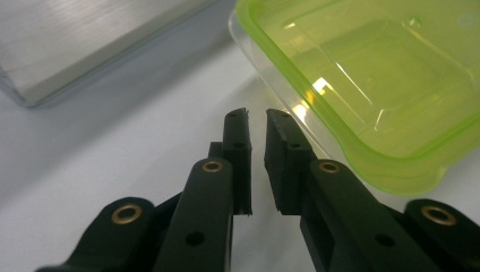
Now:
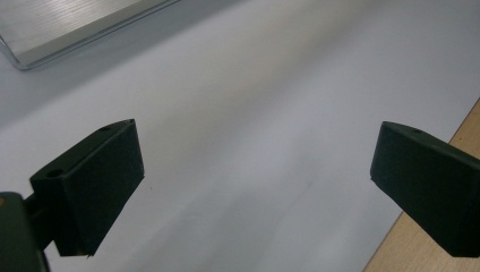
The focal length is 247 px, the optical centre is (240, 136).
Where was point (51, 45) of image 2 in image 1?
[64, 75]
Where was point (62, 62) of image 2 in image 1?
[79, 95]
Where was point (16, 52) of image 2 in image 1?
[21, 88]
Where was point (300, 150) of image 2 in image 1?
hidden
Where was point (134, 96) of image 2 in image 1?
[179, 145]
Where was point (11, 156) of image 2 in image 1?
[31, 242]
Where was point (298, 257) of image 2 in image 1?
out of view
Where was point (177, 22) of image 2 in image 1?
[216, 32]
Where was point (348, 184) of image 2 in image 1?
out of view
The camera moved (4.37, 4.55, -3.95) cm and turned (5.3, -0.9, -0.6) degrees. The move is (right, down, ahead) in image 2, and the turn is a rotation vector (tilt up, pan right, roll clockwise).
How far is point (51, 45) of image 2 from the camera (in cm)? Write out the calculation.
Same point in image 1: (64, 75)
Lens distortion: small
With the camera's turn undone = (64, 75) rotated by (-5.3, 0.9, 0.6) degrees = (73, 98)
Shift in y = 98 - 45 = 53 px
Pixels from centre = 98 - 136 = -38 px
Depth = (focal length · move down - pixels from centre · move ahead) / shift = (247 · 4.55 - (-38) · (-3.95)) / 53 = (1123.85 - 150.1) / 53 = 973.75 / 53 = 18.4 cm
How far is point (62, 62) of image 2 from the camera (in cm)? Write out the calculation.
Same point in image 1: (79, 95)
Lens distortion: small
With the camera's turn undone = (79, 95) rotated by (-5.3, 0.9, 0.6) degrees = (87, 117)
Shift in y = 117 - 62 = 55 px
Pixels from centre = 117 - 136 = -19 px
Depth = (focal length · move down - pixels from centre · move ahead) / shift = (247 · 4.55 - (-19) · (-3.95)) / 55 = (1123.85 - 75.05) / 55 = 1048.8 / 55 = 19.1 cm
